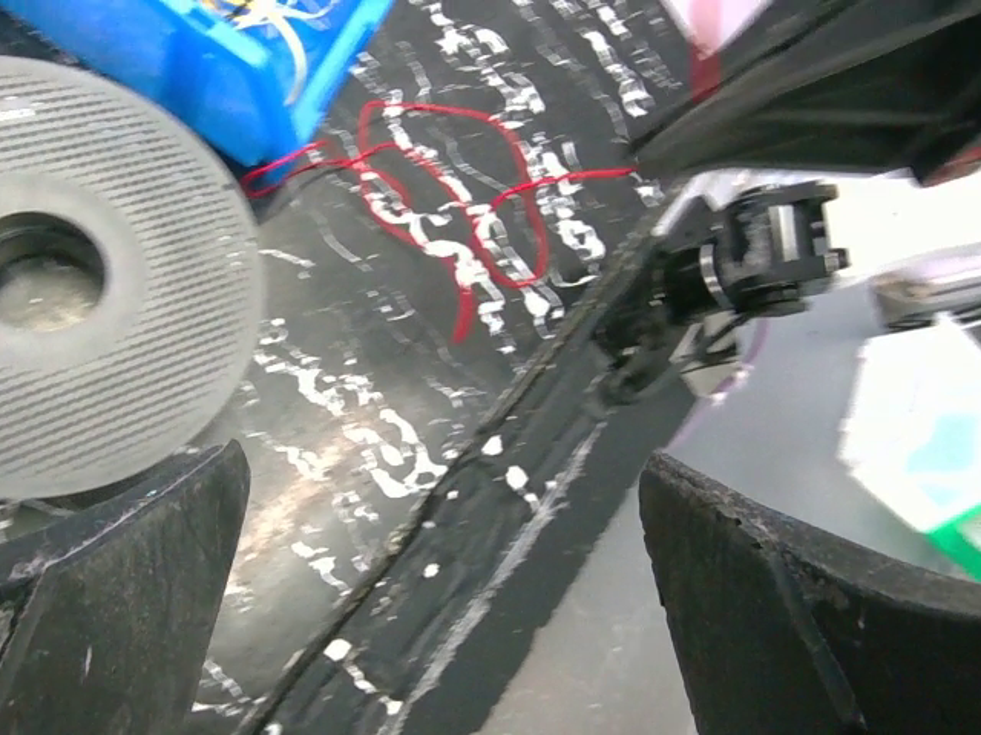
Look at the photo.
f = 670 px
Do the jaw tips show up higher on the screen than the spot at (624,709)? yes
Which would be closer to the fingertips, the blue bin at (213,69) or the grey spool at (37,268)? blue bin
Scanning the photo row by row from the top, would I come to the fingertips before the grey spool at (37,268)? no
